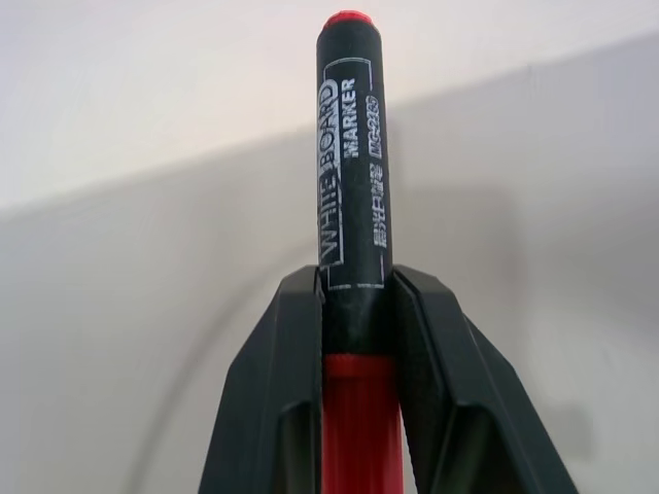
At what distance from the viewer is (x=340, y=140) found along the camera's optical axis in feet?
0.312

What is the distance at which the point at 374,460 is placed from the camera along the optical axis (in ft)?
0.263

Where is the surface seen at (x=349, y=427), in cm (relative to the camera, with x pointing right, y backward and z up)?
(0.4, -8.1, -3.6)

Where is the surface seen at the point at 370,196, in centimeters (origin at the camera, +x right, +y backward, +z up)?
(0.9, -9.2, 1.2)

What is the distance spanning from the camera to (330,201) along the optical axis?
9.4 centimetres

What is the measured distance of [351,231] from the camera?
90 millimetres

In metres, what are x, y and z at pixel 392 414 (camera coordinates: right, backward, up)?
(0.013, -0.082, -0.034)

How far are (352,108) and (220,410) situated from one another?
2.81 inches

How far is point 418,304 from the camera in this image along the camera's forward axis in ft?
0.245

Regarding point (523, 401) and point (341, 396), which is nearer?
point (523, 401)

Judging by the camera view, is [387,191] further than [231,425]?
Yes

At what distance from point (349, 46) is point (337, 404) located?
0.277ft

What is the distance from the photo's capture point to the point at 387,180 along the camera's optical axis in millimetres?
98

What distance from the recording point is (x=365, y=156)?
94 millimetres

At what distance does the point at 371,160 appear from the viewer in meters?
0.095

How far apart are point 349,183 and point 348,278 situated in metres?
0.022

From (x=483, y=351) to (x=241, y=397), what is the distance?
0.039m

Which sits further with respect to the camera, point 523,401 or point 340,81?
point 340,81

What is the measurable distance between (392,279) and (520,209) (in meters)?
0.089

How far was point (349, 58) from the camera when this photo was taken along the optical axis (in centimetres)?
10.0
